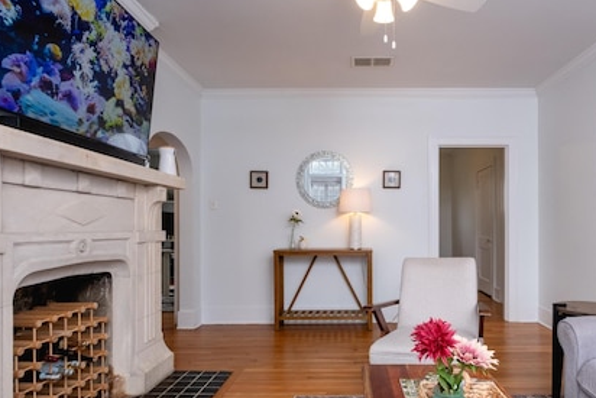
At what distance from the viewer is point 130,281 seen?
9.40ft

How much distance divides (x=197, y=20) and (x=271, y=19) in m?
0.54

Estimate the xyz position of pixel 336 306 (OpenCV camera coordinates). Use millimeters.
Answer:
(438, 1194, 4735)

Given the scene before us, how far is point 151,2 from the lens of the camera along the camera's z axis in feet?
10.2

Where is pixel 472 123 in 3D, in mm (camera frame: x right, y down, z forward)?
(1928, -826, 4638)

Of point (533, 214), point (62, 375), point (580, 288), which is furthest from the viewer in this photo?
point (533, 214)

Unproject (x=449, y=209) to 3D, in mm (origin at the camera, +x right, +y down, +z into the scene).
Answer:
(2862, 193, 7892)

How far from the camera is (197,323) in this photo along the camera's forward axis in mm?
4758

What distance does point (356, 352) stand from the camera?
11.7 ft

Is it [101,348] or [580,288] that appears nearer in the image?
[101,348]

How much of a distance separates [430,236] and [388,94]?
5.31 feet

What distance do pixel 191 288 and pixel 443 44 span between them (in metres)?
3.43

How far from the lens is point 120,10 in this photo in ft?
9.16

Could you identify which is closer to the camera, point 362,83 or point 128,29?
point 128,29

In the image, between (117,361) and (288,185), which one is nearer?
(117,361)

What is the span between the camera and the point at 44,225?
2136 mm

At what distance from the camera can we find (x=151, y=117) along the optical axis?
3.48m

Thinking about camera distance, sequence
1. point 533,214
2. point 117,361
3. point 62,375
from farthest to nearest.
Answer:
point 533,214, point 117,361, point 62,375

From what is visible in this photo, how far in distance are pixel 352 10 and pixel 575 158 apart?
2469 mm

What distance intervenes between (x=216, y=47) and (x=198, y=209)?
5.96 ft

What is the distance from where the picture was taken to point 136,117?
3.04 m

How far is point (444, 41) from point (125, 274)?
290cm

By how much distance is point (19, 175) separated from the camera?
200cm
